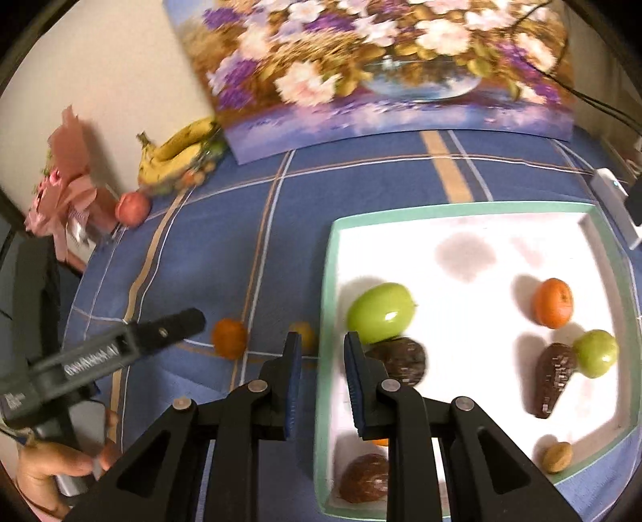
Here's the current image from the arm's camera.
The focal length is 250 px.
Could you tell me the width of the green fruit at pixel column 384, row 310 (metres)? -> Around 0.047 metres.
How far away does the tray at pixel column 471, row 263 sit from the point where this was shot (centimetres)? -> Around 17.8 centimetres.
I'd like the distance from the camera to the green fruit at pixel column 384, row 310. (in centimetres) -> Around 15.2 centimetres.
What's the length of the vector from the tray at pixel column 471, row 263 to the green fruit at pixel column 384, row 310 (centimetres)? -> Around 9.6 centimetres.
